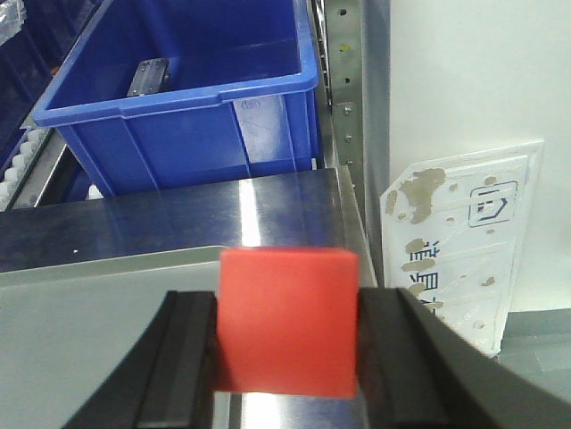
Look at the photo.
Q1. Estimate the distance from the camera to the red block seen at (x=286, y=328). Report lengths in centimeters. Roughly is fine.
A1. 10cm.

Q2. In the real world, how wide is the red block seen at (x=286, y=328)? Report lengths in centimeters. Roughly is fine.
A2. 3cm.

